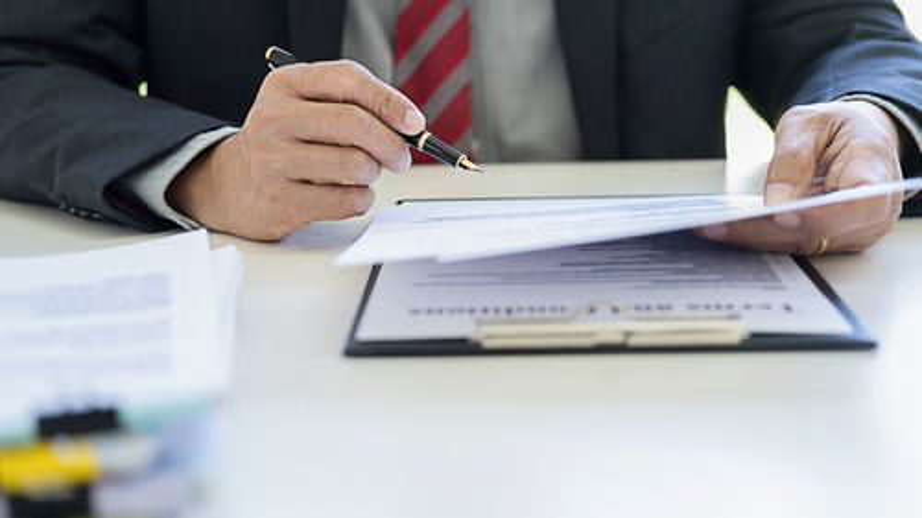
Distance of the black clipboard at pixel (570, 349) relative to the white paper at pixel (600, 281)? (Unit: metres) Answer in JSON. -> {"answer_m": 0.062}
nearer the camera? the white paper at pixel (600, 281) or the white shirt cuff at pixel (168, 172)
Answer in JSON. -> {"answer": "white paper"}
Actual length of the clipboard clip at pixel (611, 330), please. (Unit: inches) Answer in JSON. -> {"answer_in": 4.7}
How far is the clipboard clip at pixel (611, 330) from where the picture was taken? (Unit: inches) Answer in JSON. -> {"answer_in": 24.3}
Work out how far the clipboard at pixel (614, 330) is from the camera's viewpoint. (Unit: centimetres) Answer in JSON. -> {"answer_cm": 61.7}
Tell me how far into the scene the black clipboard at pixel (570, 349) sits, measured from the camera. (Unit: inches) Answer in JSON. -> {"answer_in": 24.4}
